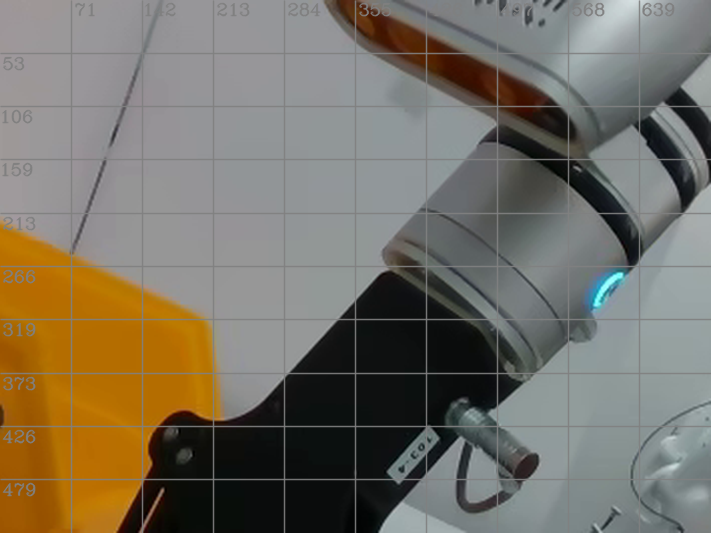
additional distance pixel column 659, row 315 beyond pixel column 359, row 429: 209.5 cm
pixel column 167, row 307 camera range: 55.5 cm
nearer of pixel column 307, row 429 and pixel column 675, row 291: pixel column 307, row 429
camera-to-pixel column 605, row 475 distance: 246.1 cm
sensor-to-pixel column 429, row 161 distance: 87.8 cm
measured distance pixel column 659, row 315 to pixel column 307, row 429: 218.2 cm
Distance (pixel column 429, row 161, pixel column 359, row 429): 55.8 cm
